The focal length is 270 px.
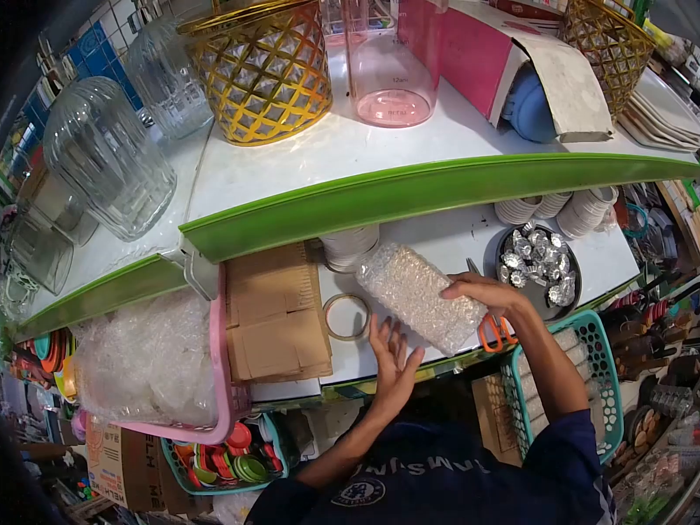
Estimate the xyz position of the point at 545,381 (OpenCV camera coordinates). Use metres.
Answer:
(0.286, 0.182, 0.292)

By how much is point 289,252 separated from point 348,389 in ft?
1.107

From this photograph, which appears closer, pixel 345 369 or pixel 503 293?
pixel 503 293

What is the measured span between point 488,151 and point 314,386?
440 millimetres

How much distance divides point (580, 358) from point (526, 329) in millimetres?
439

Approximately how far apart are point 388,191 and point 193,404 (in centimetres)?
45.5

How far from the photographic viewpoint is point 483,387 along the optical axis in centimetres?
57.0

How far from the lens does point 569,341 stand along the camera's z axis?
0.517 metres

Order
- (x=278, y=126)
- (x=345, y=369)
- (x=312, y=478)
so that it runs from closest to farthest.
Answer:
(x=278, y=126) < (x=312, y=478) < (x=345, y=369)

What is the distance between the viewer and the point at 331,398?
54.1 cm

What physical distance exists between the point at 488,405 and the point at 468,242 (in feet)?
1.409

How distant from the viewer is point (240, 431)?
1.932ft

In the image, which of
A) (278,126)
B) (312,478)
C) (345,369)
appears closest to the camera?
(278,126)

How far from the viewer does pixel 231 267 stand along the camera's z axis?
0.411 m

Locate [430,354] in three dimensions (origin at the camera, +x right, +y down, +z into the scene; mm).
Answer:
(140, 164, 439)

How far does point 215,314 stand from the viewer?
355 millimetres

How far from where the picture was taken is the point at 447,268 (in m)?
0.503

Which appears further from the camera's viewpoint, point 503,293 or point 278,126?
point 503,293

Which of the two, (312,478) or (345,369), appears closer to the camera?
(312,478)

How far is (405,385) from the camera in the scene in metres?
0.328

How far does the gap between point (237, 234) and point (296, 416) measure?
3.370 feet

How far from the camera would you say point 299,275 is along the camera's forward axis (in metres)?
0.388

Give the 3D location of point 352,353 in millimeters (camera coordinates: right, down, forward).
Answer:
(2, 159, 451)
